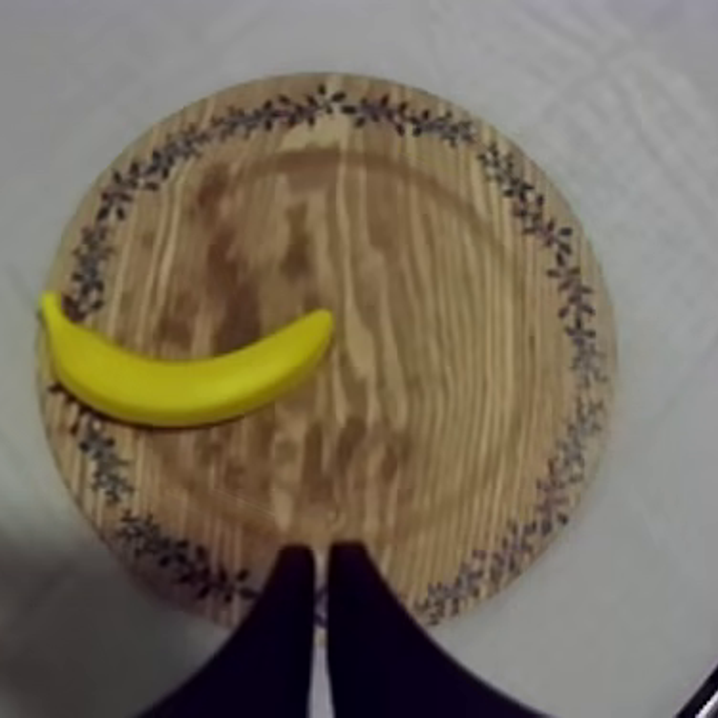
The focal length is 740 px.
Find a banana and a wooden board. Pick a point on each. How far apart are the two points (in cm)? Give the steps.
Banana: at (151, 392), depth ≈ 34.0 cm
Wooden board: at (321, 193), depth ≈ 37.9 cm
Offset in the image plane ≈ 13.0 cm
Depth offset = 37.9 - 34.0 = 3.9 cm
Total distance = sqrt(offset in the image plane^2 + depth offset^2) = sqrt(13.0^2 + 3.9^2) = 13.6 cm
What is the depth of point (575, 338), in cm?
36.3
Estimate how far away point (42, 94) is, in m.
0.387
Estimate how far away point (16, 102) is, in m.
0.386
